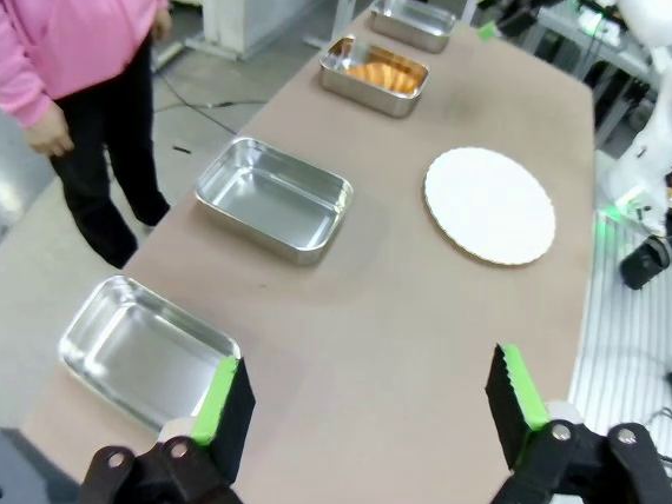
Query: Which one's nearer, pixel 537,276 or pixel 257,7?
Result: Pixel 537,276.
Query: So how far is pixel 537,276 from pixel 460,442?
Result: 27.8 centimeters.
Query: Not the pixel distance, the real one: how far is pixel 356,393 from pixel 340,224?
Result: 23.3 centimeters.
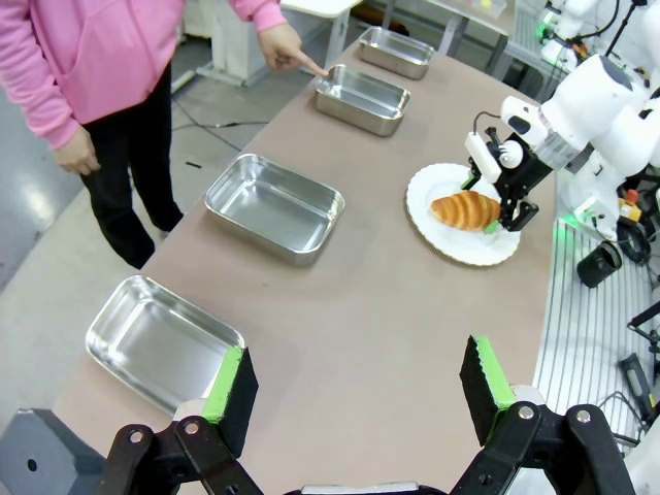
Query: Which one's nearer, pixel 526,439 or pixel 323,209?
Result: Pixel 526,439.
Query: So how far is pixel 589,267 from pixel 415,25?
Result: 303.4 centimeters.
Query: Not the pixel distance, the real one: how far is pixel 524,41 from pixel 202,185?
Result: 164.7 centimeters.
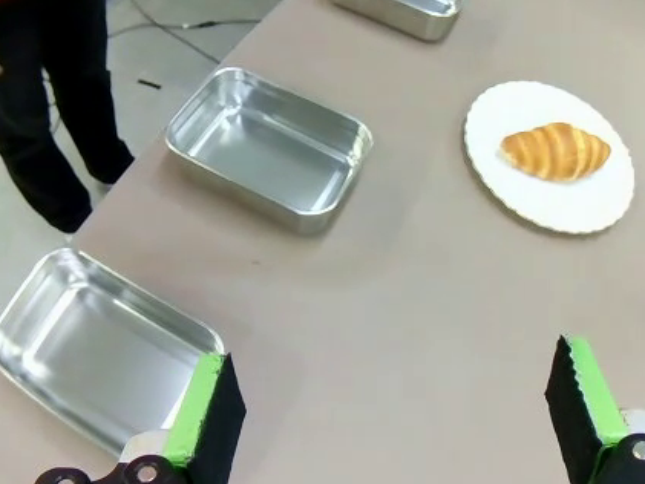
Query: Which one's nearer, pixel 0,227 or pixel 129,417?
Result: Pixel 129,417.
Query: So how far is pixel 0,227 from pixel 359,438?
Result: 145.8 centimeters.
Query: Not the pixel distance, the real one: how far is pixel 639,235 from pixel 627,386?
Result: 19.4 centimeters.
